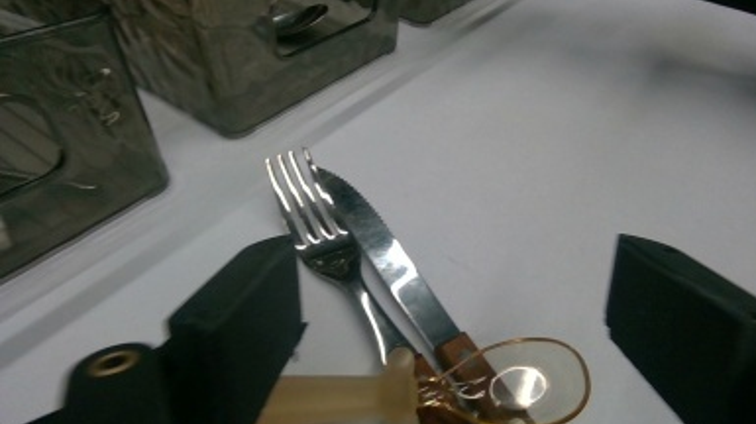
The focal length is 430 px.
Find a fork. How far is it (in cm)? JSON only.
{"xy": [328, 250], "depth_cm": 17.4}
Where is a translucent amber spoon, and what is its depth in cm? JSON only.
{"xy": [525, 393], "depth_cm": 13.9}
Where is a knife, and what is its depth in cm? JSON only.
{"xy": [374, 230], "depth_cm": 18.3}
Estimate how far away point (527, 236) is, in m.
0.199
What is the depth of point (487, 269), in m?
0.182
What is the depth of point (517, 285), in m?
0.179
